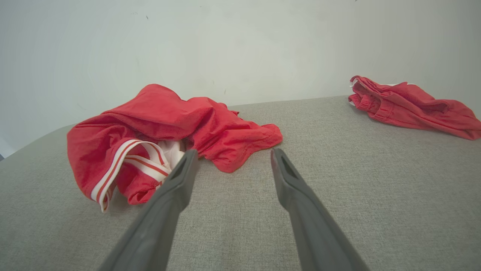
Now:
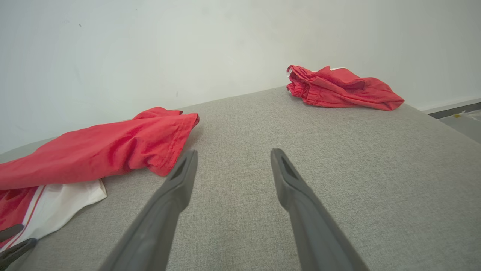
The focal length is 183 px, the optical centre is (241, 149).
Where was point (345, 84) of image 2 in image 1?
[423, 103]
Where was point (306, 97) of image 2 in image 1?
[374, 112]
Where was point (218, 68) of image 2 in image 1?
[271, 70]
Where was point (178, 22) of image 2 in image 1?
[239, 21]
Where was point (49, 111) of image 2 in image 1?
[108, 94]
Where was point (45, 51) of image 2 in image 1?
[113, 38]
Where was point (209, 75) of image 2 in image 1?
[261, 76]
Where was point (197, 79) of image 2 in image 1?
[248, 79]
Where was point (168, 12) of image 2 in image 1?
[232, 11]
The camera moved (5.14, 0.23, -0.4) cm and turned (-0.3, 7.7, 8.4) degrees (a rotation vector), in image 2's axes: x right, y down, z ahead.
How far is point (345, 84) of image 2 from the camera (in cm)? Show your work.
Match in image 1: (423, 103)
Lens distortion: too large to triangulate
Estimated depth ≈ 30.0 cm
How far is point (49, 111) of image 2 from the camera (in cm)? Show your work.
Match in image 1: (108, 94)
Lens distortion: too large to triangulate
Estimated depth ≈ 58.5 cm
